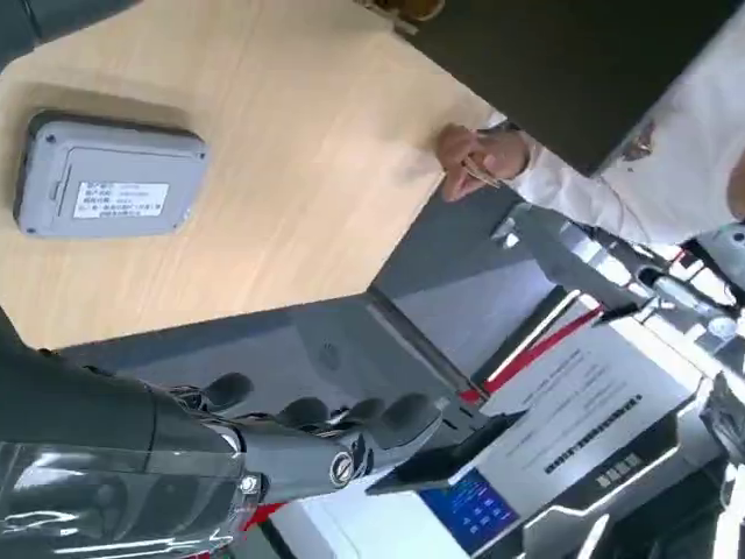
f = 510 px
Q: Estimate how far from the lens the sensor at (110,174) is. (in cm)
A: 33 centimetres
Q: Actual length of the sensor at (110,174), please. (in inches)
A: 5 inches
